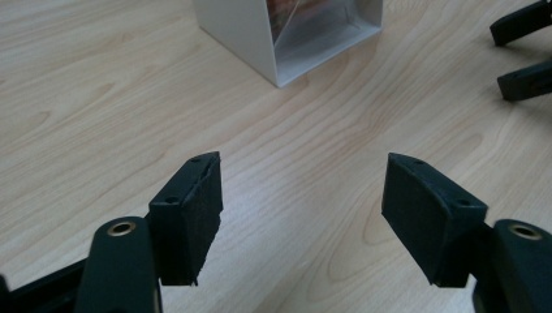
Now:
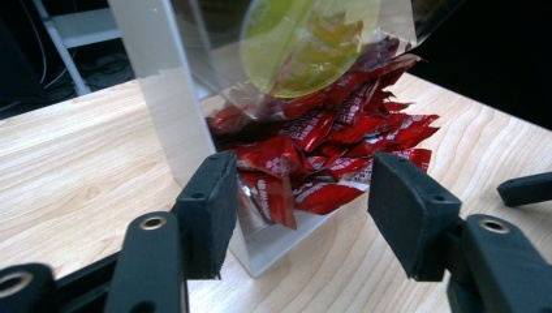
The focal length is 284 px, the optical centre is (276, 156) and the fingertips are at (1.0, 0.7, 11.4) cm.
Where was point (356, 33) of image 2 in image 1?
out of view
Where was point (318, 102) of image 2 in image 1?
out of view
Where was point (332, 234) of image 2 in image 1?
[344, 62]
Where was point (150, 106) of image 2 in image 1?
out of view
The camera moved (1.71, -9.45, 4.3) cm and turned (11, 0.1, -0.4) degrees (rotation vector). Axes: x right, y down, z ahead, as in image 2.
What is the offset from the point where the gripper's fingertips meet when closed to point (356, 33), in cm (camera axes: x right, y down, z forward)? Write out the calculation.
Match in image 1: out of view, so can't triangulate
Depth ≈ 10.3 cm
Right of the camera = (x - centre x) * depth / focal length = (356 - 276) * 10.3 / 284 = 2.9 cm
Down from the camera = (y - centre y) * depth / focal length = (33 - 156) * 10.3 / 284 = -4.5 cm
Offset = (right, down, depth) - fingertips = (2.9, -4.5, 10.3) - (1.0, 0.7, 11.4) = (1.9, -5.2, -1.1) cm
Between the fingers? no
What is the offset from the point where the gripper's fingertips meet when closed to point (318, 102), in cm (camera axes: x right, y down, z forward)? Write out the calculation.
Match in image 1: out of view, so can't triangulate
Depth ≈ 12.5 cm
Right of the camera = (x - centre x) * depth / focal length = (318 - 276) * 12.5 / 284 = 1.8 cm
Down from the camera = (y - centre y) * depth / focal length = (102 - 156) * 12.5 / 284 = -2.4 cm
Offset = (right, down, depth) - fingertips = (1.8, -2.4, 12.5) - (1.0, 0.7, 11.4) = (0.8, -3.1, 1.1) cm
Between the fingers? no
